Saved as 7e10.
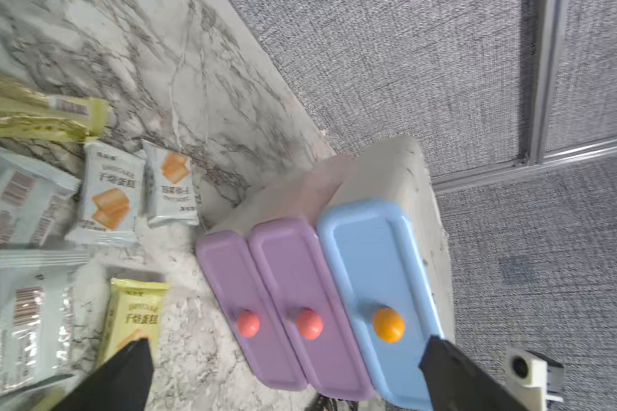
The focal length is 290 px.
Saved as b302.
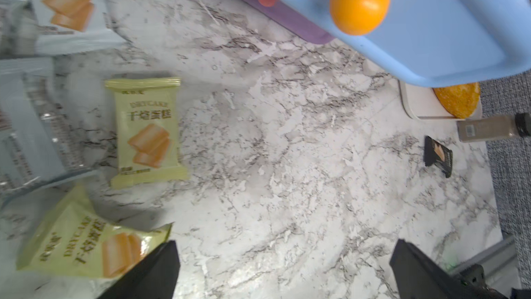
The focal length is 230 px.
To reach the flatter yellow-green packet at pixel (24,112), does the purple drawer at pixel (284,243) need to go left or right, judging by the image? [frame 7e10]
Left.
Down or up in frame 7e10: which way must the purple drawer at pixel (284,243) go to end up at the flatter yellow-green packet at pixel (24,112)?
Up.
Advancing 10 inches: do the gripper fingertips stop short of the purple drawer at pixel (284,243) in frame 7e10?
No.
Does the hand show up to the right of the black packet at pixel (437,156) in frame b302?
No.
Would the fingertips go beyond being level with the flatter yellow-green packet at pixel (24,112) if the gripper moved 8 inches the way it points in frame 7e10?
Yes.
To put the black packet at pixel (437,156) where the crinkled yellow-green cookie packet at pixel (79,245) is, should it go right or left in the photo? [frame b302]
Left.
